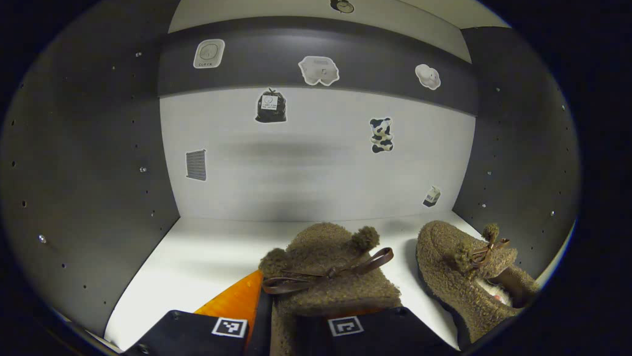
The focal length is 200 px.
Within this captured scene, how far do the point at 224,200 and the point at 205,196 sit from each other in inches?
1.32

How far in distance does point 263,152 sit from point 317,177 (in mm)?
92

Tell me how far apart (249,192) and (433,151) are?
0.332 m

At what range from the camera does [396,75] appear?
238mm

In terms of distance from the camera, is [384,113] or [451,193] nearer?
[384,113]

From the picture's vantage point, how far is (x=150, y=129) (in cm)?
18.0

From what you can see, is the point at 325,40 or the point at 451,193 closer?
the point at 325,40

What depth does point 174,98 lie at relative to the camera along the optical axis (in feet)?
0.644

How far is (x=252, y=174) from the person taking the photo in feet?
0.911

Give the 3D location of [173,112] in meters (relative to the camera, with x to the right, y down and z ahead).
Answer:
(-0.194, -0.106, 0.205)

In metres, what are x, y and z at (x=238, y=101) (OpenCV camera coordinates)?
(-0.096, -0.114, 0.221)

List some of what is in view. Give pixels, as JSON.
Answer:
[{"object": "fuzzy brown shoe", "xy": [332, 266]}, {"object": "white shelf", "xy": [202, 261]}]

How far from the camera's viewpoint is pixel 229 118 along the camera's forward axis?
230mm

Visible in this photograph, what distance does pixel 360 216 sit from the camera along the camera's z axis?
13.90 inches

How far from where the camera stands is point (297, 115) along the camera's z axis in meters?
0.246

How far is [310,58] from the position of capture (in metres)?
0.210

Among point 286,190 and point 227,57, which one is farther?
point 286,190

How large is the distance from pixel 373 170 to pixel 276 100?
190 mm
